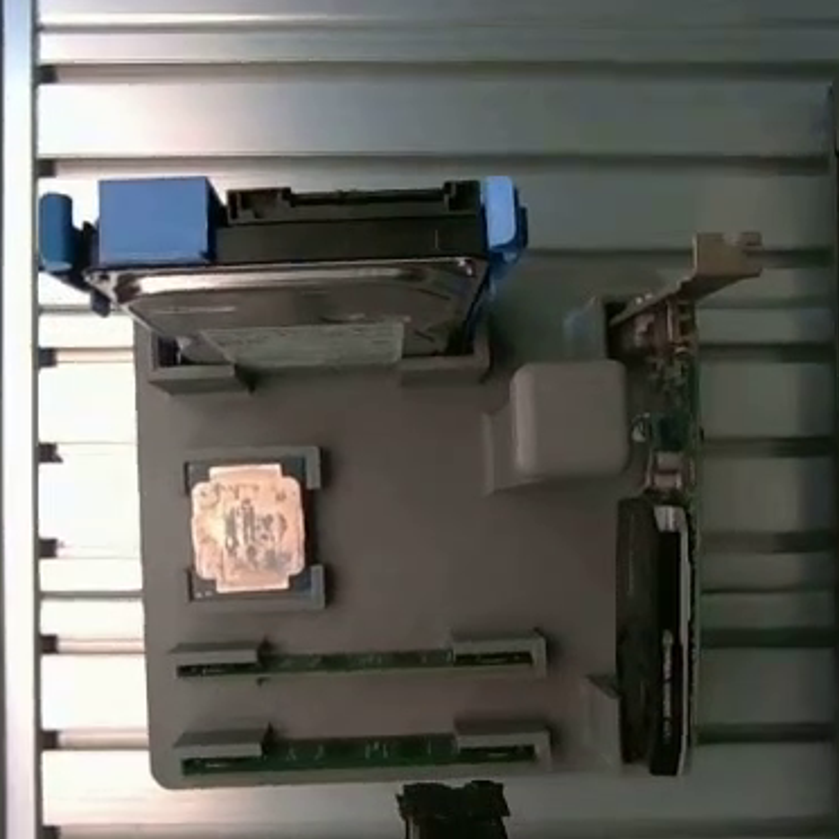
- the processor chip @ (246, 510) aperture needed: 4.3 centimetres.
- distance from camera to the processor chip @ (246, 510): 34.7 centimetres.
